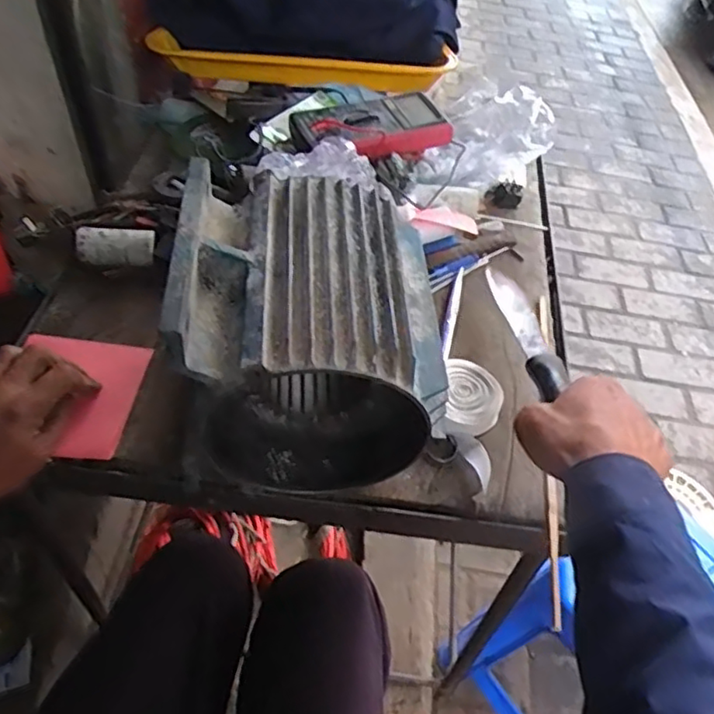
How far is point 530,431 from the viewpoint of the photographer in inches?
16.50

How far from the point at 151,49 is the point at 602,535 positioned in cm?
85.8

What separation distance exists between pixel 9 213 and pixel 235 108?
0.48m

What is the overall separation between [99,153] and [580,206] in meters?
1.91

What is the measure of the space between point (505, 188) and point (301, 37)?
0.36m

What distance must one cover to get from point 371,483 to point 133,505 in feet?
2.24

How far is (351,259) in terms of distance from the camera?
434 mm

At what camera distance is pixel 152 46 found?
2.853 feet

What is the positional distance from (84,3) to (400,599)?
0.98m

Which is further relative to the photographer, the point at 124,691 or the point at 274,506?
the point at 124,691

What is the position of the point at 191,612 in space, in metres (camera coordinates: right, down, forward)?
(-0.174, 0.269, 0.652)

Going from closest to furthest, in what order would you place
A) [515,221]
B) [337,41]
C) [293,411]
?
[293,411] → [515,221] → [337,41]

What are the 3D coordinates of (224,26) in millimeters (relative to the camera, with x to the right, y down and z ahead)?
(-180, -450, 846)

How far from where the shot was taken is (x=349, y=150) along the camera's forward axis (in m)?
0.61

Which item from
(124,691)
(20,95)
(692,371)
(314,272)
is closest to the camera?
(314,272)

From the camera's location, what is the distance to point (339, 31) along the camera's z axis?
2.870 feet

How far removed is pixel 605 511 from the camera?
1.128 feet

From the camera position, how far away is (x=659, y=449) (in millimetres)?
413

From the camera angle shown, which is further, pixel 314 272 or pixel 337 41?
pixel 337 41

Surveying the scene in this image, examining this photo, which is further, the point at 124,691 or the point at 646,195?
the point at 646,195

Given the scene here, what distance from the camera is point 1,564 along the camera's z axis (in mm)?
954

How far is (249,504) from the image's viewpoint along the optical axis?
1.765 feet

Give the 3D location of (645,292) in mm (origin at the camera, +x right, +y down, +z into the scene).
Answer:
(958, -215, 2062)
